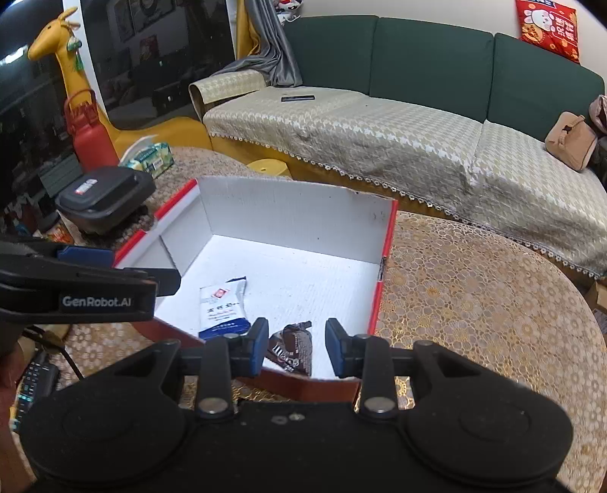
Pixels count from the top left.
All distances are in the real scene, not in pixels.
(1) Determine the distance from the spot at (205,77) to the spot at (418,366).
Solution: Roughly 216 cm.
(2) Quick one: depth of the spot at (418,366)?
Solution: Roughly 8 cm.
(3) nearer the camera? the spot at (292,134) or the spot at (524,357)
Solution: The spot at (524,357).
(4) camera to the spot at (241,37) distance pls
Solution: Roughly 136 cm.
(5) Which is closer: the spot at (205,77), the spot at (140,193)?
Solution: The spot at (140,193).
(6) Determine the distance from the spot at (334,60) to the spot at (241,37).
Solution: Roughly 64 cm.
